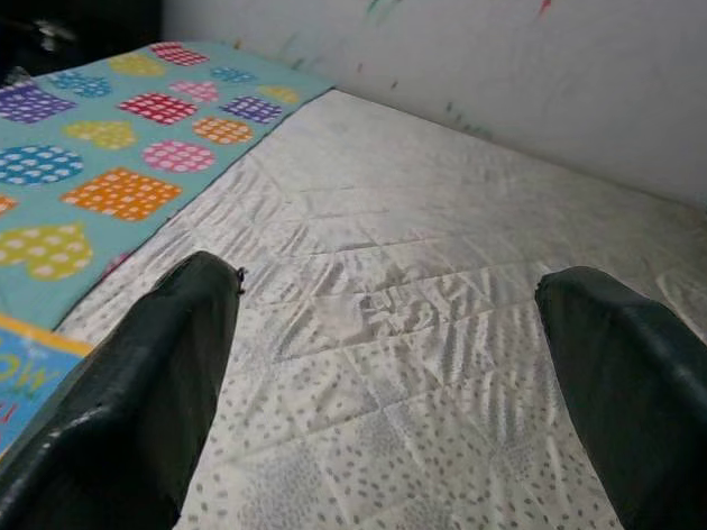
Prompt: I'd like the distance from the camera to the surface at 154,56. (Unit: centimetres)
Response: 117.7

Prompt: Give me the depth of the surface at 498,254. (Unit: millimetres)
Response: 849

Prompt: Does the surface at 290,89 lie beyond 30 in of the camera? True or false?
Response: true

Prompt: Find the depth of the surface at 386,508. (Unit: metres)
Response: 0.425

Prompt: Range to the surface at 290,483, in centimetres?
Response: 42.1

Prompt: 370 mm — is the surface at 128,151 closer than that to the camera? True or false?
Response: false

